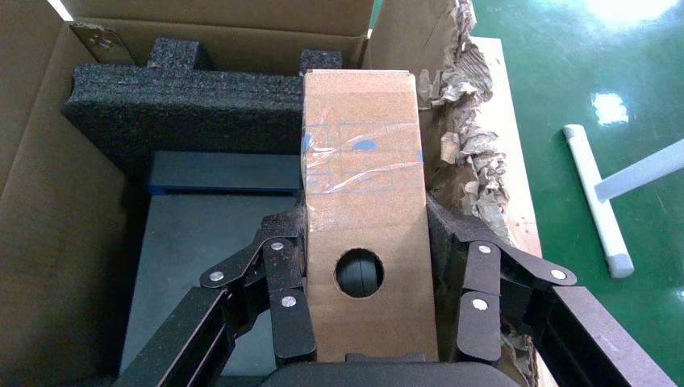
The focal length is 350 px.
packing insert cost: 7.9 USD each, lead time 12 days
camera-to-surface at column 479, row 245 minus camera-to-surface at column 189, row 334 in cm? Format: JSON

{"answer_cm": 3.2}

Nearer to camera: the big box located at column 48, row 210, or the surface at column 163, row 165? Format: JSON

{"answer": "big box located at column 48, row 210"}

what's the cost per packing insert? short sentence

Each packing insert costs 7.9 USD.

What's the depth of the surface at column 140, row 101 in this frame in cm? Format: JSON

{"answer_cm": 30.1}

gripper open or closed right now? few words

Closed on the cardboard piece

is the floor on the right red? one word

No

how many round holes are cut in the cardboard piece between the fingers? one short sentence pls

There is one round hole in it.

